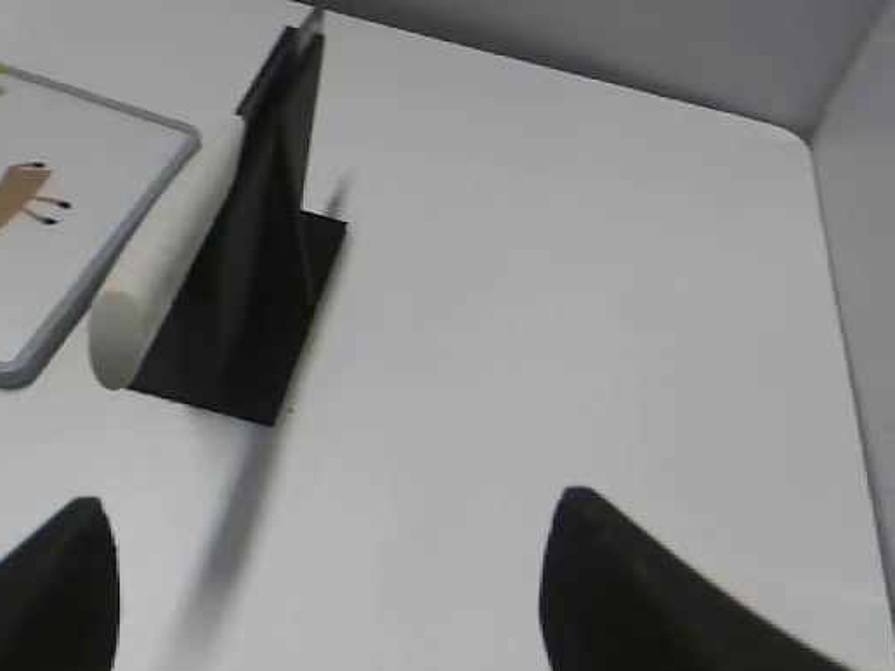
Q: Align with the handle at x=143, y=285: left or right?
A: left
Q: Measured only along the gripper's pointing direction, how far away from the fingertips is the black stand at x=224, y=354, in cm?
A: 26.4cm
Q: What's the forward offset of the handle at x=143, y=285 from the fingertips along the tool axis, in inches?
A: 6.0in
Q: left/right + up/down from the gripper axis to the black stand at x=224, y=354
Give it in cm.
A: left by 4.7cm; down by 7.6cm
